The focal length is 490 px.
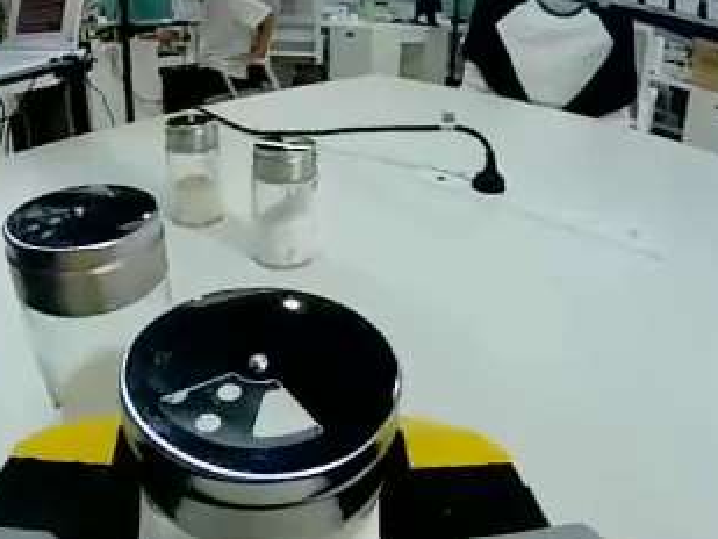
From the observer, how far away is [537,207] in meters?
0.480

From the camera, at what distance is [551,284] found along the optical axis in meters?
0.353

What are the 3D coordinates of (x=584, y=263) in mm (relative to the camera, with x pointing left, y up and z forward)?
(-192, -1, 385)

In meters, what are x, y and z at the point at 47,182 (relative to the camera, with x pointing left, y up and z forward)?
(0.345, 0.091, 0.461)

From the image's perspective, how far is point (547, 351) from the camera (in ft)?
0.940

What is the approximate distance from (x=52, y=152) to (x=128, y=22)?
1.375 meters

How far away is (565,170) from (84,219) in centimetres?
59.9

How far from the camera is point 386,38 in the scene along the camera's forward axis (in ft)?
10.936

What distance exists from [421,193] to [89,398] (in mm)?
399

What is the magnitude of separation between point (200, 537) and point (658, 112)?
11.987 feet

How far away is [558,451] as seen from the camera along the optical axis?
0.219m

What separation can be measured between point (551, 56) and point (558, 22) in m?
0.104

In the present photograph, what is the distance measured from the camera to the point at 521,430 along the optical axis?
0.232 metres

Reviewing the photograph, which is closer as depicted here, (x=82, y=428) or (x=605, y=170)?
(x=82, y=428)

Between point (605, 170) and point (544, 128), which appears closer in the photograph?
point (605, 170)

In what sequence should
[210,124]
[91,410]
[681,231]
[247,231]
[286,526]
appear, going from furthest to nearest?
[681,231], [247,231], [210,124], [91,410], [286,526]

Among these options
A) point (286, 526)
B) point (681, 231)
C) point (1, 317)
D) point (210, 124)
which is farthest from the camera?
point (681, 231)

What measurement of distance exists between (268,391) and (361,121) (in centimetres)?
70.2

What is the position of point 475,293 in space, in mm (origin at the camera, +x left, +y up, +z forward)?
(-82, -18, 338)

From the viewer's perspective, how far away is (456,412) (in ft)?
0.794

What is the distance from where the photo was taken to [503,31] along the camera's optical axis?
1127 mm

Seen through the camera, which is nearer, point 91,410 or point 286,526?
point 286,526

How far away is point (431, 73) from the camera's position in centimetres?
396.6
